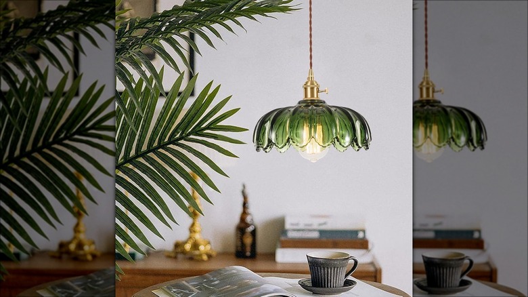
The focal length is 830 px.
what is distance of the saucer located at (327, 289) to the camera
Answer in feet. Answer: Looks like 6.5 feet.
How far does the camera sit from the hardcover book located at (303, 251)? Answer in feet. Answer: About 6.7 feet from the camera.
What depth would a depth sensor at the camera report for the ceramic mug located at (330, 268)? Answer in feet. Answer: Estimated at 6.6 feet.
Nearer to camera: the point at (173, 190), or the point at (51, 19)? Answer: The point at (51, 19) is closest.
